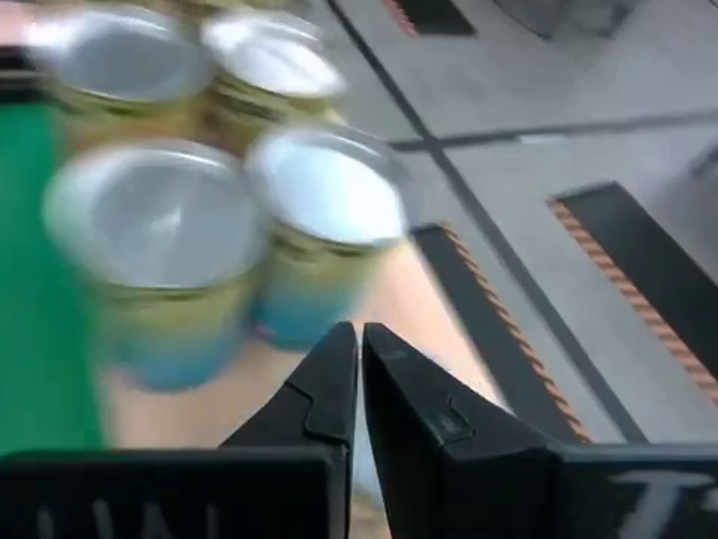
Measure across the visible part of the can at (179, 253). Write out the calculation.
True size: about 6.3 cm
Edge pixels: (93, 291), (263, 217)
Apparent size = sqrt((263 - 93)^2 + (291 - 217)^2) = 185 px
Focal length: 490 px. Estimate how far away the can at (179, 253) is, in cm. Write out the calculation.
Depth = focal length * true size / apparent size = 490 * 6.3 / 185 = 16.7 cm
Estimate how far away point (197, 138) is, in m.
0.23
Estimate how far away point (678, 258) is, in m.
1.93
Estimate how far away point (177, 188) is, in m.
0.17
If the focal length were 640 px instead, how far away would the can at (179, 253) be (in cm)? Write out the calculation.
Depth = focal length * true size / apparent size = 640 * 6.3 / 185 = 21.8 cm
